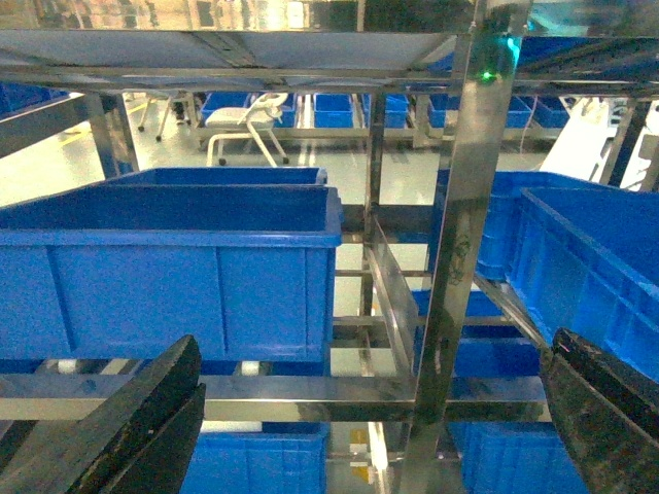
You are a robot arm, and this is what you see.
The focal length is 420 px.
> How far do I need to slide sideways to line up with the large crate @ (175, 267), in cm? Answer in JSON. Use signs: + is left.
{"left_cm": 18.9}
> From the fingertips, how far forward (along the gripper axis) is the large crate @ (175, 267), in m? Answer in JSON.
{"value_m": 0.321}
